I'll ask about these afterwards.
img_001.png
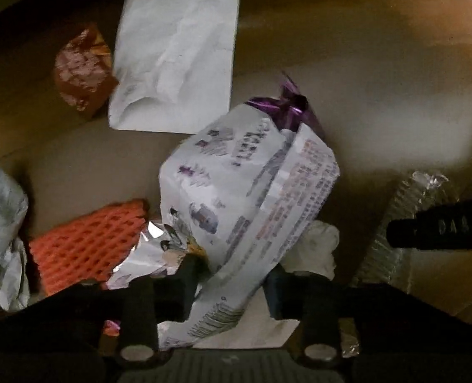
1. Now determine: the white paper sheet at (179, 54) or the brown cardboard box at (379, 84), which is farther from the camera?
The brown cardboard box.
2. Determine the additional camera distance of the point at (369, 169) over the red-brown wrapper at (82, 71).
7.5 centimeters.
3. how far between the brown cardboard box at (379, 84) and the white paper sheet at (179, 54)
16.5 centimeters.
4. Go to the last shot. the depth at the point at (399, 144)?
24.3 centimeters.
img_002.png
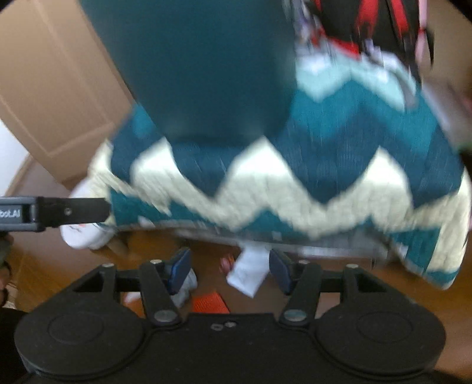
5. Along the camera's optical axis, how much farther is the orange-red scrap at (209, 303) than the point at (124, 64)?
34.9 centimeters.
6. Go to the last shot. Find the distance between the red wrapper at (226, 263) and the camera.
55.6 centimeters.
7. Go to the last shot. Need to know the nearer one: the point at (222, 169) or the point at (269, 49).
The point at (269, 49).
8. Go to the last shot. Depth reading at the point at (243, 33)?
14.4 centimeters.
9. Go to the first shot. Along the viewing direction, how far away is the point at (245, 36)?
21.5 centimeters.
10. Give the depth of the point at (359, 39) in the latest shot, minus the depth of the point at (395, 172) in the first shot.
7.1 centimeters.
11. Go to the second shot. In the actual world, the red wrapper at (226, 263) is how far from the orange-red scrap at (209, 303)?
12.1 centimeters.
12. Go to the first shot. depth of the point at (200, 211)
12.4 centimeters.
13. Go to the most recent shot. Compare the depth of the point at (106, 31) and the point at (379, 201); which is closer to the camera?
The point at (106, 31).
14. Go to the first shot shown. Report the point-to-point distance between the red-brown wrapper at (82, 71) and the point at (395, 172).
25.2 centimeters.
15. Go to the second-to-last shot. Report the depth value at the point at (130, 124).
20.5 centimeters.
